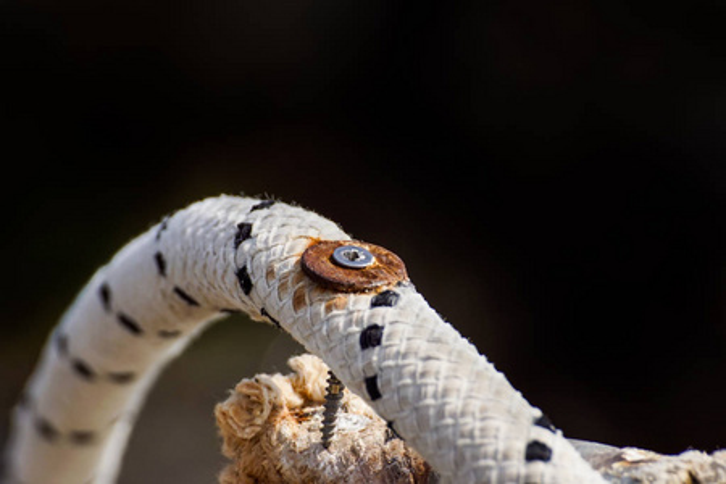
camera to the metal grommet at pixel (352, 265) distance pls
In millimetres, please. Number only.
301
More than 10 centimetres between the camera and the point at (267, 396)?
yep
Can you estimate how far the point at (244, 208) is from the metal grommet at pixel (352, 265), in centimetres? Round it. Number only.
5
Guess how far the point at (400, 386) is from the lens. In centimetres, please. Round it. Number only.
28
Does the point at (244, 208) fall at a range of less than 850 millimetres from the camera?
yep
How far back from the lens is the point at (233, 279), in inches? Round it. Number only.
13
